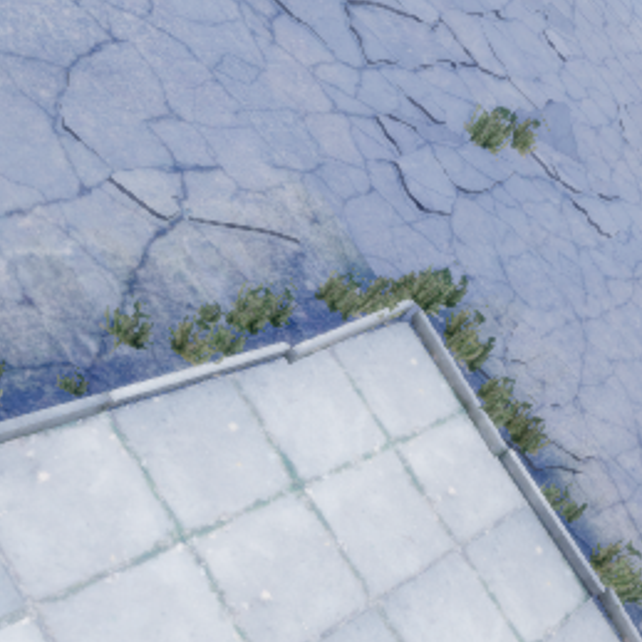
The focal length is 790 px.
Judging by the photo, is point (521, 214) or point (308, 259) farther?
point (521, 214)

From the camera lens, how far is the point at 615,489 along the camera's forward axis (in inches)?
291

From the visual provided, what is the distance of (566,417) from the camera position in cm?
768

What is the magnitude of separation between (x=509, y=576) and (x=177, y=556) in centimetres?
276

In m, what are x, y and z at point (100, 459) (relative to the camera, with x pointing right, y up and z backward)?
(-1.38, -0.93, -5.20)

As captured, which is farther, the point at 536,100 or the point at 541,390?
the point at 536,100

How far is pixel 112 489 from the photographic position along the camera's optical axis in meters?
5.11

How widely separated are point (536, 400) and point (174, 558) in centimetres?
410

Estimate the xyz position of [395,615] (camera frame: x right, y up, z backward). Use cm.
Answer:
(53, -214, -542)

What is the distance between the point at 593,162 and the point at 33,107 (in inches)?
291

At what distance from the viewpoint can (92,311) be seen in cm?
589

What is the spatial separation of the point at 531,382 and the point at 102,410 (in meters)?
4.21

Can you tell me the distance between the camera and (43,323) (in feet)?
18.5

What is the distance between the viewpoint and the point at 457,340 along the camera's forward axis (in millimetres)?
7326

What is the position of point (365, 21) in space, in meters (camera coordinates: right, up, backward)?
(0.61, 3.36, -10.19)

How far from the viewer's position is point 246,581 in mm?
5098

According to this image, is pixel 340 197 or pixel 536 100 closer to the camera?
pixel 340 197

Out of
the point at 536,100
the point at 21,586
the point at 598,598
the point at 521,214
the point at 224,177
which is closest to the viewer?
the point at 21,586

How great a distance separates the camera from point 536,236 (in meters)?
9.36

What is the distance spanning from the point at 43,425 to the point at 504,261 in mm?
5348

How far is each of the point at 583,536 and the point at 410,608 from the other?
2.18 m

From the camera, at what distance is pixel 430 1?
11363 mm

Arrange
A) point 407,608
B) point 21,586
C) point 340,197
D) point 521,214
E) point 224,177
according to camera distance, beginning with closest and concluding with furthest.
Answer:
point 21,586
point 407,608
point 224,177
point 340,197
point 521,214
